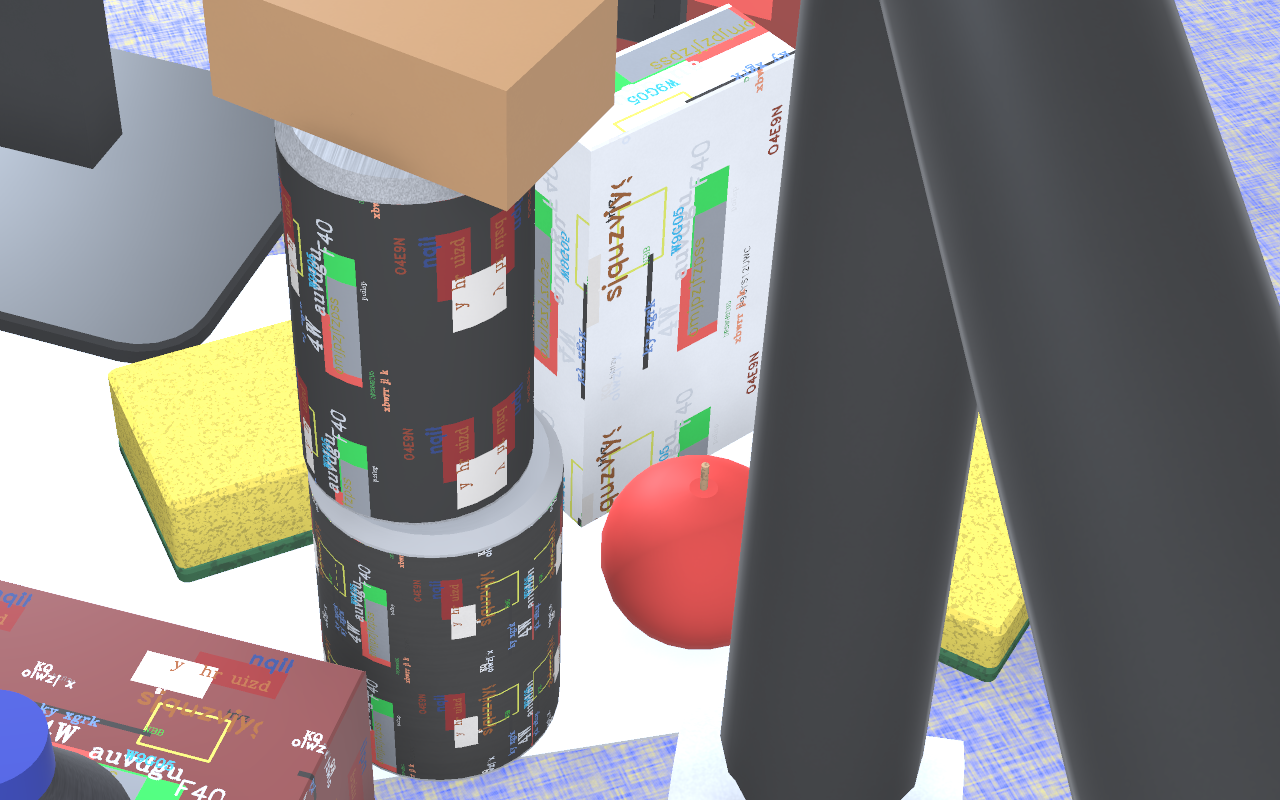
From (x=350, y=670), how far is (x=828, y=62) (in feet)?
1.01

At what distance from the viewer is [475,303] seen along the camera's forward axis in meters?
0.60

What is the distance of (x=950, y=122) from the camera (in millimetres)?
347

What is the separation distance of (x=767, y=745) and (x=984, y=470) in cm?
32.0

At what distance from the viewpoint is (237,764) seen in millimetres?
644

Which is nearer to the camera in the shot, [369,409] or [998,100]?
[998,100]

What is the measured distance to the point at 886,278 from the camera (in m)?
0.43

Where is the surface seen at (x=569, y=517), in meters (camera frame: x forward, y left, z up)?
(0.808, 0.024, -0.041)

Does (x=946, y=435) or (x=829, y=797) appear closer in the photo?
(x=946, y=435)

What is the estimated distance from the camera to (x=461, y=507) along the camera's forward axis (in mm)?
645

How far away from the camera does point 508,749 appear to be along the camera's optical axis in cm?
71.8

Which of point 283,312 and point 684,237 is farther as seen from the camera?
point 283,312

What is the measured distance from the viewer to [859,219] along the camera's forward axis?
0.43 meters

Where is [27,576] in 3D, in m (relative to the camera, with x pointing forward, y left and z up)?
(0.779, 0.205, -0.059)

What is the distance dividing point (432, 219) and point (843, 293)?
16.3cm

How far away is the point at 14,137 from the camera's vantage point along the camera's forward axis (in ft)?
3.04

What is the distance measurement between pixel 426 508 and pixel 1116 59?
33.7 centimetres

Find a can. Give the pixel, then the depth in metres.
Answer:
(450, 622), 0.668 metres
